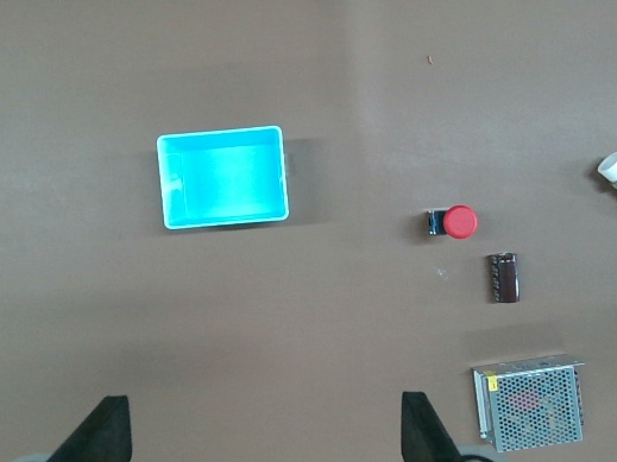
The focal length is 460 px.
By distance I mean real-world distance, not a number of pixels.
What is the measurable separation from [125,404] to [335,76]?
0.53 m

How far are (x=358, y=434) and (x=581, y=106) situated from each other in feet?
1.72

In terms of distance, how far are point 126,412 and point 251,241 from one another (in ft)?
1.51

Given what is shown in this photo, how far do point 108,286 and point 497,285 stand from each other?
51.2 centimetres

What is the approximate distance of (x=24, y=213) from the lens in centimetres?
59.7

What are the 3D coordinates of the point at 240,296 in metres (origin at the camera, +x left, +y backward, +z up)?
(0.090, -0.609, -0.086)

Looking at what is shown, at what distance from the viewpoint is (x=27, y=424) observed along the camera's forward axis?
613 mm

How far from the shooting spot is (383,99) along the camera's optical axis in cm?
59.8

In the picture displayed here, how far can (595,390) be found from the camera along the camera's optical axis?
24.59 inches

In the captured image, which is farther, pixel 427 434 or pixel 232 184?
pixel 232 184

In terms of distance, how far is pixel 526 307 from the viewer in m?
0.62

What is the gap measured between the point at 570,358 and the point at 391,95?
16.53 inches

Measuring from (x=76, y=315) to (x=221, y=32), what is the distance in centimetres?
41.9

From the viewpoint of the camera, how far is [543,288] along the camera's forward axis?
2.020 ft

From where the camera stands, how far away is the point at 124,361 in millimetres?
610

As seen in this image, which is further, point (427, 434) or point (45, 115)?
point (45, 115)

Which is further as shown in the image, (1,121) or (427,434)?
(1,121)

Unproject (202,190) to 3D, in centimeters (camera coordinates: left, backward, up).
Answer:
(14.0, -60.6, 5.3)

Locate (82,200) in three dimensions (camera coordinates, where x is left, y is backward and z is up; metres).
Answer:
(0.298, -0.598, 0.041)

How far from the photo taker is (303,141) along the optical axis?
0.60 m

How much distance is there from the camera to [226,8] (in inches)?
23.13
